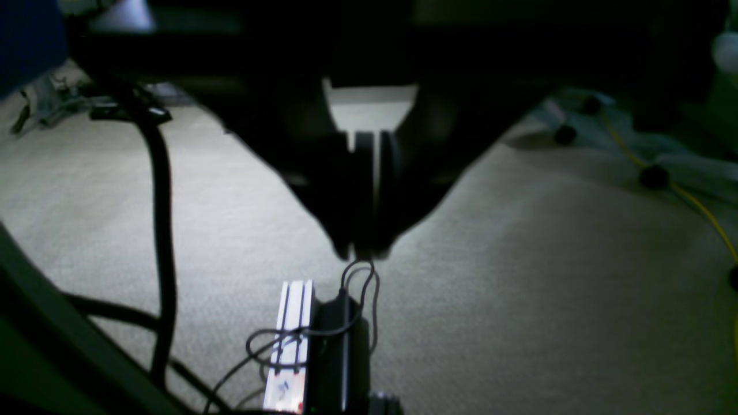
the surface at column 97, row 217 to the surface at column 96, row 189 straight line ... 160 millimetres
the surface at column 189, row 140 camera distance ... 1260 millimetres
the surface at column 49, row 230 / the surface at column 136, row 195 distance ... 225 millimetres
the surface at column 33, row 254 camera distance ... 776 millimetres
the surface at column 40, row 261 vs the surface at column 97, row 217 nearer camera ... the surface at column 40, row 261
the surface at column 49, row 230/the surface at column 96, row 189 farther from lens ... the surface at column 96, row 189
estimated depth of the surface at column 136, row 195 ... 960 millimetres
